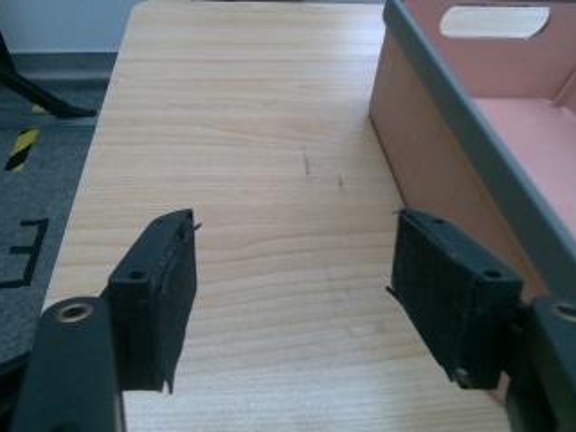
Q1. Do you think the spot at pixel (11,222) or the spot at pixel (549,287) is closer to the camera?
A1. Should be the spot at pixel (549,287).

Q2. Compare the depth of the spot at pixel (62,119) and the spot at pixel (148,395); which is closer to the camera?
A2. I'd say the spot at pixel (148,395).

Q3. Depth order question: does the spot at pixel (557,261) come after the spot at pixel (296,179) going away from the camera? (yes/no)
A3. No.

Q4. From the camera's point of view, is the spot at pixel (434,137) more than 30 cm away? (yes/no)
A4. No.

